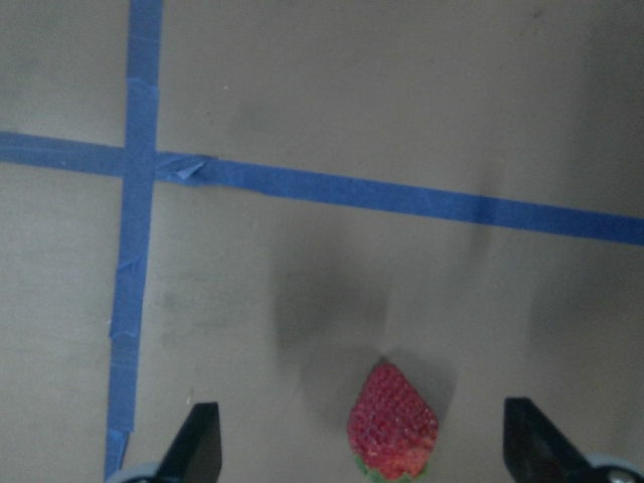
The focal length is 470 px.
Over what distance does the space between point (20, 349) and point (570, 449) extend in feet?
0.585

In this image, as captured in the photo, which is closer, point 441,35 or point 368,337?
point 441,35

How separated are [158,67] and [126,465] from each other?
0.486 feet

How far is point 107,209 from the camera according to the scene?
0.520 ft

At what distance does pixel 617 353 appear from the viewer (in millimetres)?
183

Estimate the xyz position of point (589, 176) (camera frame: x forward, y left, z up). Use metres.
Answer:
(0.166, -0.095, 0.024)

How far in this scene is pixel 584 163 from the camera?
16.5 cm

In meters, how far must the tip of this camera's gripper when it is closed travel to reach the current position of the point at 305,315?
0.038

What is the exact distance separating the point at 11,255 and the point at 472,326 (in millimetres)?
167

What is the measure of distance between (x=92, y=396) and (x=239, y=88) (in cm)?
12.5

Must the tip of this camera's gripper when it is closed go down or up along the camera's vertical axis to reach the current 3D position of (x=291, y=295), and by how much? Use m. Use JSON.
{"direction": "up", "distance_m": 0.039}

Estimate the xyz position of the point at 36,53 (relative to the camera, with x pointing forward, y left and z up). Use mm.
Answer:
(146, 90, 59)

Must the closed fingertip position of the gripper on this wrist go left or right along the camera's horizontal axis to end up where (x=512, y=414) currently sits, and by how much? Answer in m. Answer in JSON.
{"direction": "right", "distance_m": 0.044}

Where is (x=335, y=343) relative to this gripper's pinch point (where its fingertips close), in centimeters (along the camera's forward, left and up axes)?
(1.5, 0.8, 2.0)

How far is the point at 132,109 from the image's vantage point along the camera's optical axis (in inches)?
5.96

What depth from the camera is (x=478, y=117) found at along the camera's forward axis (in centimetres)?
15.9

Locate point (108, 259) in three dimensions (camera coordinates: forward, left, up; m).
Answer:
(0.162, 0.075, -0.006)

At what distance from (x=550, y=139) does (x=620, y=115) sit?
0.026 m

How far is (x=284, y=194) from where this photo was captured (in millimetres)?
161

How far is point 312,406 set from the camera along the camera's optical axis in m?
0.181

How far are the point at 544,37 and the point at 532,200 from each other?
0.055 metres

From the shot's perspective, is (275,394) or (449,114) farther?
(275,394)

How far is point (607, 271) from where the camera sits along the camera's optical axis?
175mm

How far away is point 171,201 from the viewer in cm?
15.9
